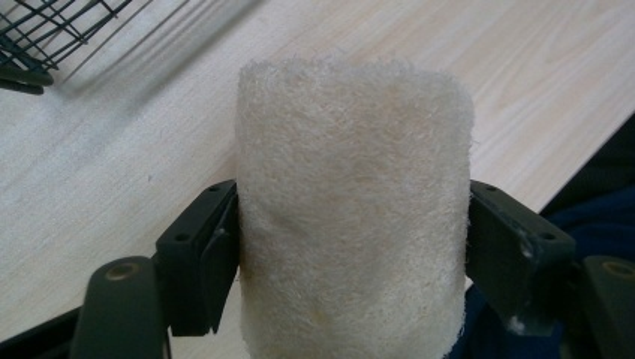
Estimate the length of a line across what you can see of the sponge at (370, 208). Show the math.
True span ~ 5.7 cm
Opposite edges: (240, 208), (466, 208)
Span in pixels = 466 - 240 = 226 px
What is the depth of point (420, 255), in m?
0.075
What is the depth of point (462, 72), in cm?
16.5
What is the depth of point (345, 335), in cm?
7.4
